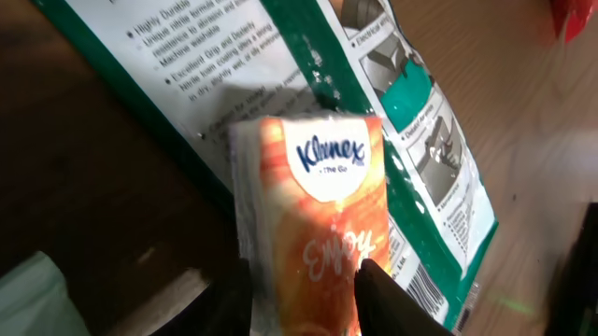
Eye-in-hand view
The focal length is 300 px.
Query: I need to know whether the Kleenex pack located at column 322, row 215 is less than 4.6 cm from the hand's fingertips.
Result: Yes.
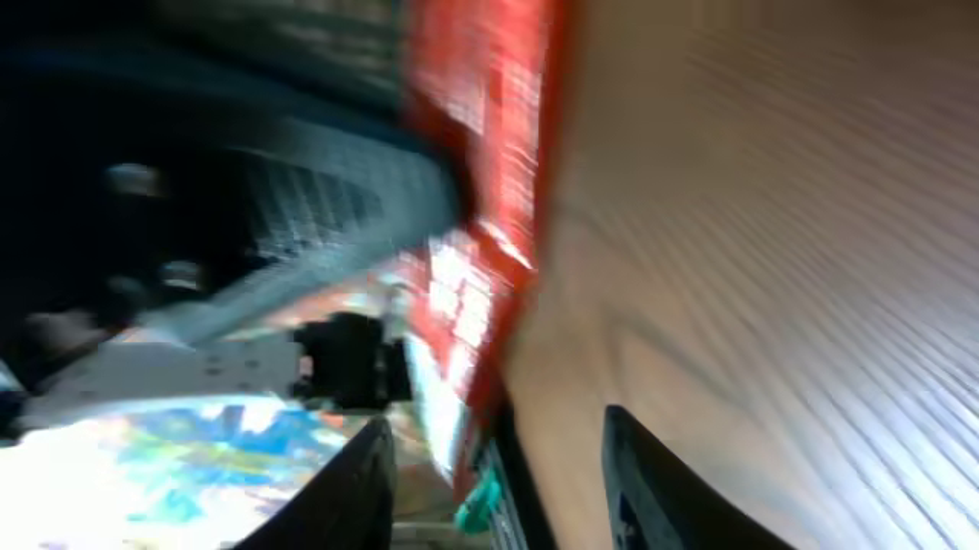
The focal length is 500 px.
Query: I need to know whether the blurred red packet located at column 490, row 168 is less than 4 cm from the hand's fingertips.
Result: No.
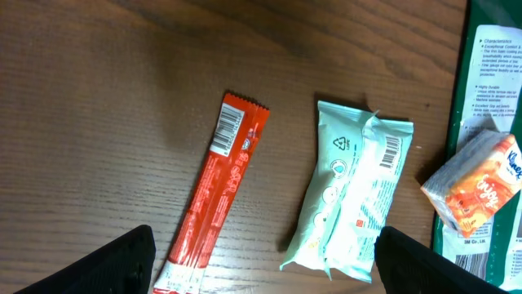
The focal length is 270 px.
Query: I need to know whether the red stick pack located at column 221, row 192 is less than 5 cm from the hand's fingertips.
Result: No.
